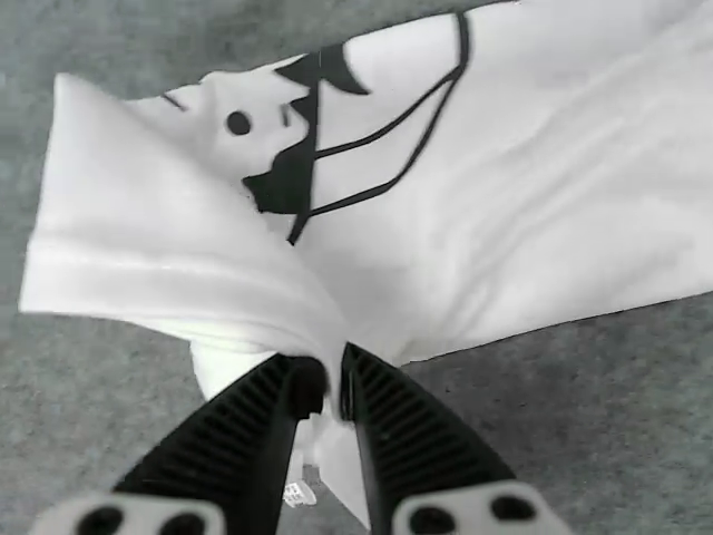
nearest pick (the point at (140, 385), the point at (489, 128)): The point at (489, 128).
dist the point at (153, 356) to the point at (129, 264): 3 inches.
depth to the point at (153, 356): 9 inches.
